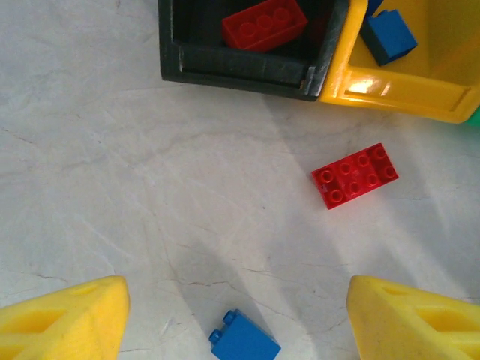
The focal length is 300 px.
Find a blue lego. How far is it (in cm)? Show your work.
Pixel: (388, 39)
Opposite edges: (375, 17), (399, 57)
Size in the image = sqrt((399 - 375)^2 + (57 - 17)^2) = 47 px
Physical size: about 4.0 cm
Depth = focal length * physical size / size in the image = 300 * 4.0 / 47 = 25.5 cm
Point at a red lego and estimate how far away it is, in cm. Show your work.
Pixel: (352, 176)
Opposite edges: (346, 157), (363, 194)
Size in the image = sqrt((363 - 346)^2 + (194 - 157)^2) = 41 px
Physical size: about 3.1 cm
Depth = focal length * physical size / size in the image = 300 * 3.1 / 41 = 22.7 cm
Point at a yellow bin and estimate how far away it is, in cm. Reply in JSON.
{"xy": [432, 82], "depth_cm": 21.5}
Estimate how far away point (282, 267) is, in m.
0.228
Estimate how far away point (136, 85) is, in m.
0.244
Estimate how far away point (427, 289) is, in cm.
23.5
